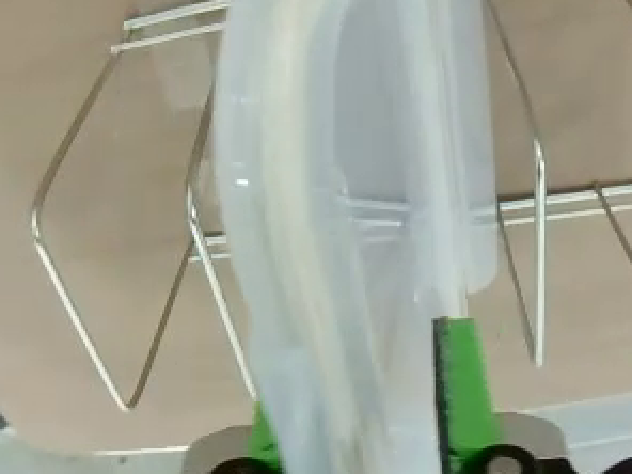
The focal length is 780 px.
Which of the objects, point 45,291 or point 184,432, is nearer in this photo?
point 45,291

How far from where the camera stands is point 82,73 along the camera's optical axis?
255 millimetres

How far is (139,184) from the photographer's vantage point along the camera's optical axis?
0.920ft

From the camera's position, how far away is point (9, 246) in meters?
0.303

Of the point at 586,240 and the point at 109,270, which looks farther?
the point at 109,270

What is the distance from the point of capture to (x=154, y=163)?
275 mm

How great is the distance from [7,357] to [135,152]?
5.46 inches

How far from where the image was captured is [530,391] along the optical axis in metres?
0.328

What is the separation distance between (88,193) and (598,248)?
0.194 meters

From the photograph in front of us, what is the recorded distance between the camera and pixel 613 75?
238 mm

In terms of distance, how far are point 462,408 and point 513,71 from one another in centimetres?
15.1

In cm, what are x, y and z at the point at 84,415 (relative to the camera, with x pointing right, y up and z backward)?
(-11.5, -8.7, -36.4)

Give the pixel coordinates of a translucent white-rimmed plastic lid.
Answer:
[346, 112]

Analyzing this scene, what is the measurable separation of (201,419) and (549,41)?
0.759 ft

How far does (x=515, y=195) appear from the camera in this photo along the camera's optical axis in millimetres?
268

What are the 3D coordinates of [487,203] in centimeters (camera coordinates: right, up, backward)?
(6.0, 1.1, -26.5)

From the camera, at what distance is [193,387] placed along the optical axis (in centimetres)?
34.3
